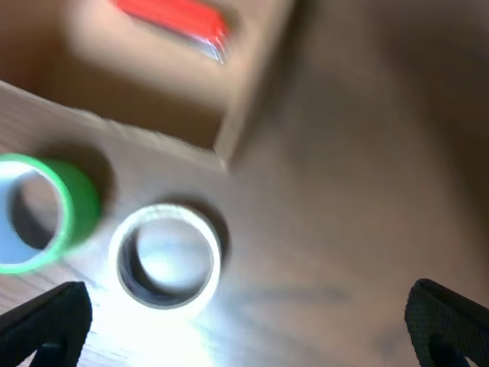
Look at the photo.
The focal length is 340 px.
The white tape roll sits 288mm from the camera.
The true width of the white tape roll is 98mm.
